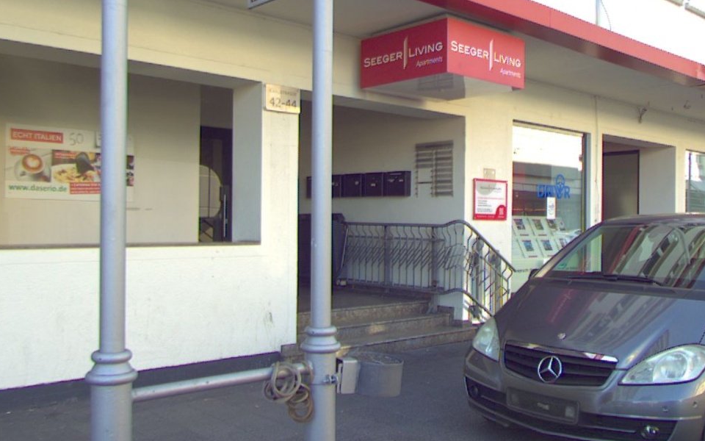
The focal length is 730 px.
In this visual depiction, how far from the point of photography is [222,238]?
22.4ft

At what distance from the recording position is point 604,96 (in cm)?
1125

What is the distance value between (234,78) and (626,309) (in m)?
4.21

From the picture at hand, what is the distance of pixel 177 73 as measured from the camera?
268 inches

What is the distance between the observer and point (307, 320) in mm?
7974

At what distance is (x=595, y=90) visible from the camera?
11.0 metres

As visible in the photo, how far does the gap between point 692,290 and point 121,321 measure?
4.35m

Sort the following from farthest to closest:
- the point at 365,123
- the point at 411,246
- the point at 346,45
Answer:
the point at 365,123
the point at 411,246
the point at 346,45

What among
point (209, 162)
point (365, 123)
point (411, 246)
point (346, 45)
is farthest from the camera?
point (365, 123)

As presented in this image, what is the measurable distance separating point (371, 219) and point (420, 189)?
0.79m

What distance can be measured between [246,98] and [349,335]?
2.71 meters

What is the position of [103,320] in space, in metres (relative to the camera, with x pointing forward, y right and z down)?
(5.97, -2.03, 0.78)

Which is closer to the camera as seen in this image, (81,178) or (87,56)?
(87,56)

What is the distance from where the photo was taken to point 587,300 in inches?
190

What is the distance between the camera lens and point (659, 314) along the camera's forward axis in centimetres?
446

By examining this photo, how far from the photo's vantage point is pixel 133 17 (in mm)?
2296

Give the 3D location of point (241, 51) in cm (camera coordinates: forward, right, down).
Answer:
(684, -103, -153)

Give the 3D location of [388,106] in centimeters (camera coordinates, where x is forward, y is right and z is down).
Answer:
(866, 44, -130)

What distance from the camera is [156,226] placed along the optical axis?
27.6 feet

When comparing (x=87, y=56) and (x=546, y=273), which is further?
(x=87, y=56)

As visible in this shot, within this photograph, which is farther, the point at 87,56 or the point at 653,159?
the point at 653,159

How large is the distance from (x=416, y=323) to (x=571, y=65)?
148 inches

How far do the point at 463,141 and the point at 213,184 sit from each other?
3.14 meters
